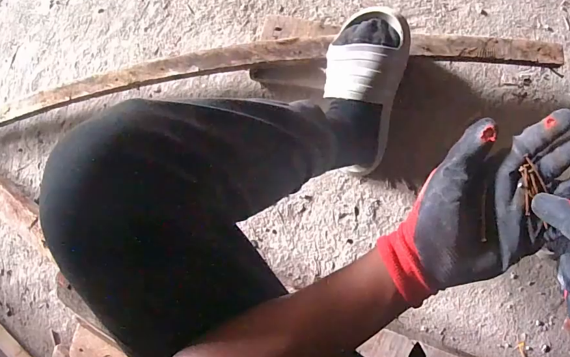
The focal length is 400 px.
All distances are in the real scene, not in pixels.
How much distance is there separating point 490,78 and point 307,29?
0.351 meters

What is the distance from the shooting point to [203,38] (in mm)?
779

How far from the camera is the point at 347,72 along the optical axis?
0.584 m

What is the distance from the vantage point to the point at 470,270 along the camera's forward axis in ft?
0.934

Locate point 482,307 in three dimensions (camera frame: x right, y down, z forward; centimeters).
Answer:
(35.2, 23.6, 63.6)

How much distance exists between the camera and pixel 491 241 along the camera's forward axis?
11.01 inches

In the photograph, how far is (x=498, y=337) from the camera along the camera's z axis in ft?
2.056

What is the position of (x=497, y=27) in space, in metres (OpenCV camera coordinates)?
(0.389, -0.309, 0.664)

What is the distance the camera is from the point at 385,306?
11.83 inches

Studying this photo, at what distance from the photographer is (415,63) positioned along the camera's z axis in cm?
69.0

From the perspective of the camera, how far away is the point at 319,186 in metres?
0.711

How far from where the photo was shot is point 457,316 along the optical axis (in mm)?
651

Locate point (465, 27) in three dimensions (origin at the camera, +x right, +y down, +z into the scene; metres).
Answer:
(0.323, -0.301, 0.675)
